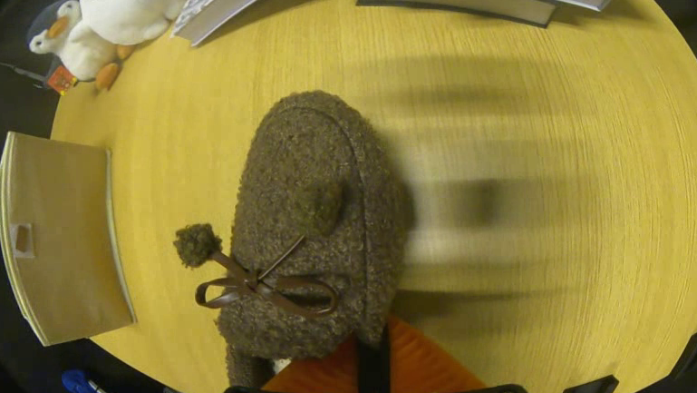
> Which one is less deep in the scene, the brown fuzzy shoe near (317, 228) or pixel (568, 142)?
brown fuzzy shoe near (317, 228)
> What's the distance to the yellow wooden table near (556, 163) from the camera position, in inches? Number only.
7
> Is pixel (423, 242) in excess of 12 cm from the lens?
Yes.
